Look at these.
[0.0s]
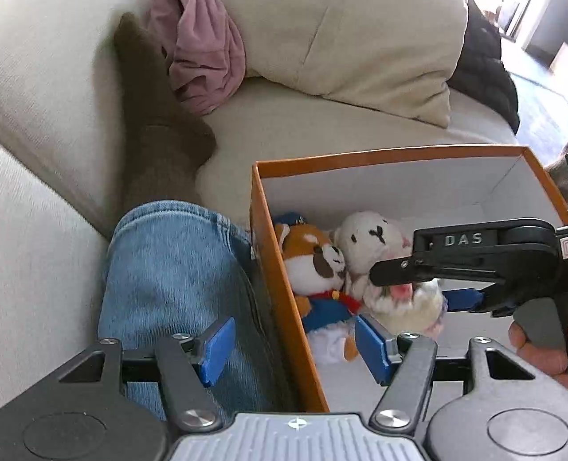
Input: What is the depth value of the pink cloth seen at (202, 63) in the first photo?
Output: Approx. 36.8 cm
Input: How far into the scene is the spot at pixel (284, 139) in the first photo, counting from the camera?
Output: Approx. 40.1 cm
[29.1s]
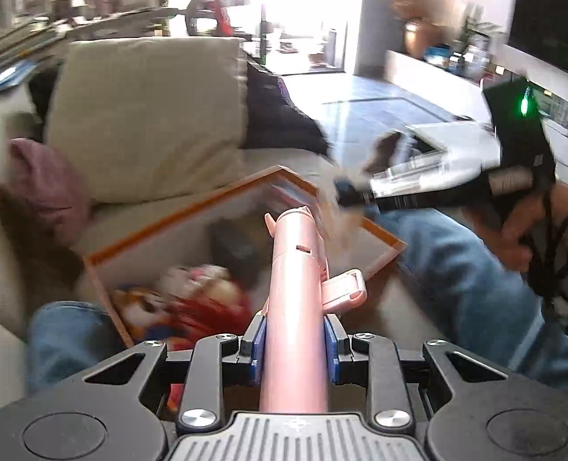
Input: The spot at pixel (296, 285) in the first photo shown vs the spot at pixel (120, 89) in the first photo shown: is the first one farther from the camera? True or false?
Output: False
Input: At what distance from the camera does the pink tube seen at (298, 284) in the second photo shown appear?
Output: Approx. 14.4 cm
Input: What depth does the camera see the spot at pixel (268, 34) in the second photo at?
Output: Approx. 225.0 cm
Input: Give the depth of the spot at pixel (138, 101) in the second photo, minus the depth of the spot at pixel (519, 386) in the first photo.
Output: 49.7 cm
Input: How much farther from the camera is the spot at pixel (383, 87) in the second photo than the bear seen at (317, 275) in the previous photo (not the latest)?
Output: 229.5 cm
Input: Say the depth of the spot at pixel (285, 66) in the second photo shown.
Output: Approx. 277.9 cm
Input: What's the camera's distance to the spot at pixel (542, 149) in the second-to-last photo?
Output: Approx. 121.3 cm
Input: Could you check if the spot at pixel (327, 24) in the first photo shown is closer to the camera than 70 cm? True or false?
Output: True
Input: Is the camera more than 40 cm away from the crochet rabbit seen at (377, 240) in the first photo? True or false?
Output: False
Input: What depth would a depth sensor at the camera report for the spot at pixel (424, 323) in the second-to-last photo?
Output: Approx. 22.9 cm
